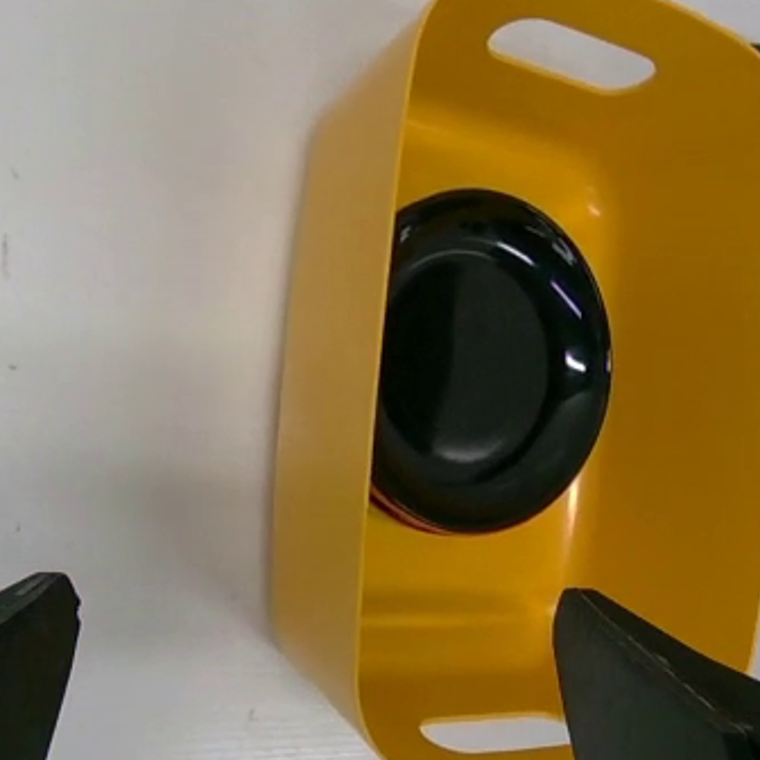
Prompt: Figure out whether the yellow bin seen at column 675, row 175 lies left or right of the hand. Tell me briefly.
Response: For the yellow bin seen at column 675, row 175, it's right.

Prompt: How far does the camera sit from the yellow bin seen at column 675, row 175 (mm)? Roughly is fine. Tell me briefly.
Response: Around 434 mm.

